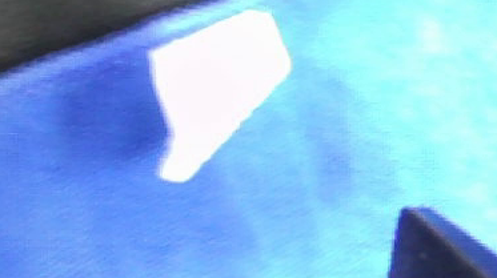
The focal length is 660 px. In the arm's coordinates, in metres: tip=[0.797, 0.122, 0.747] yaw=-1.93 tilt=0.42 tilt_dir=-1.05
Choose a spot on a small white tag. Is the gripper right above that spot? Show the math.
Small white tag: at (216, 92)
Spot straight below the gripper: (166, 235)
Error right in the picture ≈ 0.010 m
Error up in the picture ≈ 0.029 m
Picture right, in the arm's axes = (cos(yaw), sin(yaw)) = (cos(-1.93), sin(-1.93)) = (-0.352, -0.936)
Picture up, in the arm's axes = (-sin(yaw), cos(yaw)) = (0.936, -0.352)
Move = error right × picture right + error up × picture up = 0.010 × (-0.352, -0.936) + 0.029 × (0.936, -0.352) = (0.024, -0.020) m
Goal = tip + move = (0.797, 0.122) + (0.024, -0.020) = (0.821, 0.102) m
Distance to move = √(0.024² + (-0.020)²) = 0.031 m
Lined up (within 0.02 m)? 0.031 ≥ 0.02, so no
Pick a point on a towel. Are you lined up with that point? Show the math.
Towel: at (429, 59)
Spot straight below the gripper: (166, 235)
Error right in the picture ≈ 0.062 m
Error up in the picture ≈ 0.037 m
Picture right, in the arm's axes = (cos(yaw), sin(yaw)) = (cos(-1.93), sin(-1.93)) = (-0.352, -0.936)
Picture up, in the arm's axes = (-sin(yaw), cos(yaw)) = (0.936, -0.352)
Move = error right × picture right + error up × picture up = 0.062 × (-0.352, -0.936) + 0.037 × (0.936, -0.352) = (0.013, -0.071) m
Goal = tip + move = (0.797, 0.122) + (0.013, -0.071) = (0.810, 0.051) m
Distance to move = √(0.013² + (-0.071)²) = 0.072 m
Lined up (within 0.02 m)? 0.072 ≥ 0.02, so no
